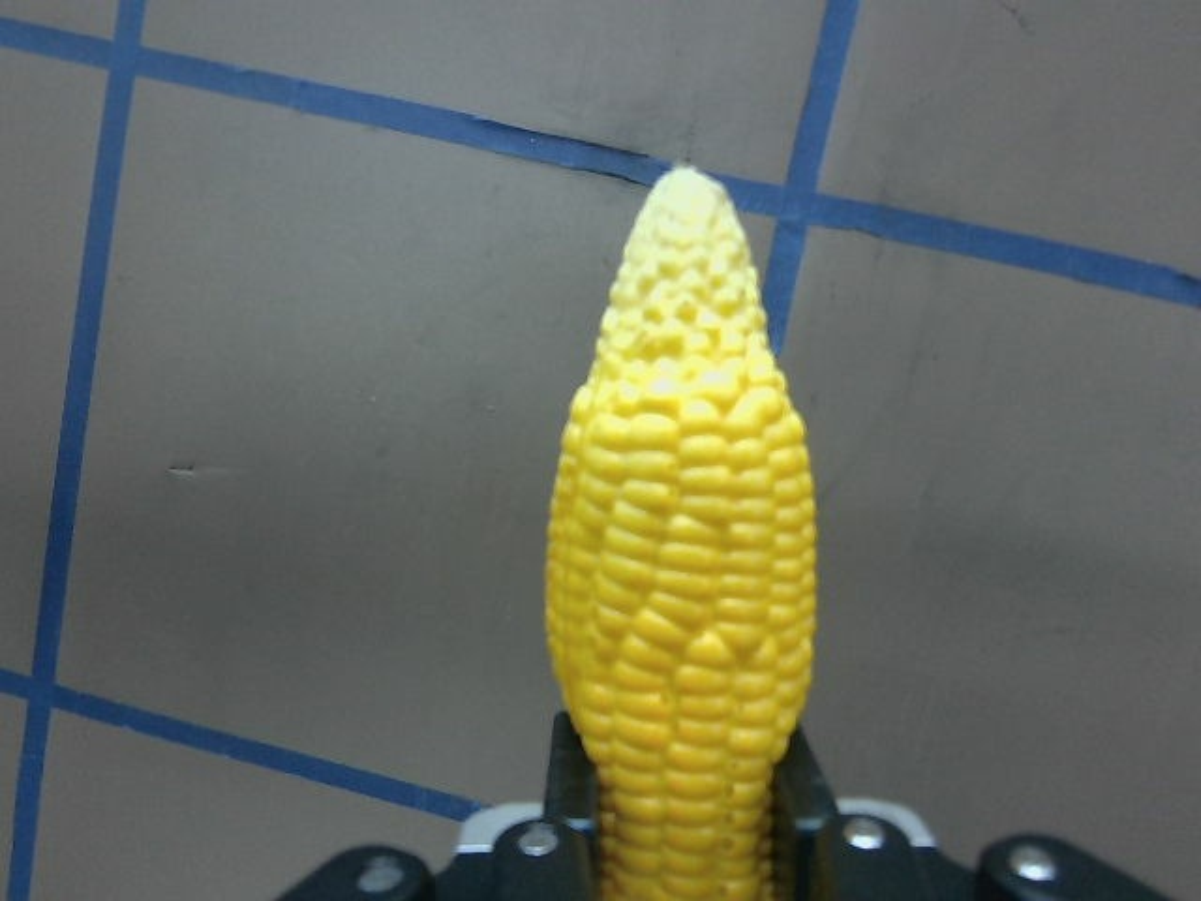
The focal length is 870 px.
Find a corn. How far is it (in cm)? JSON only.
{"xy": [682, 535], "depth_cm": 12.3}
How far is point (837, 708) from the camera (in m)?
0.305
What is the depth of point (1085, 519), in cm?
28.7
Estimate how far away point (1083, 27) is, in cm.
26.7
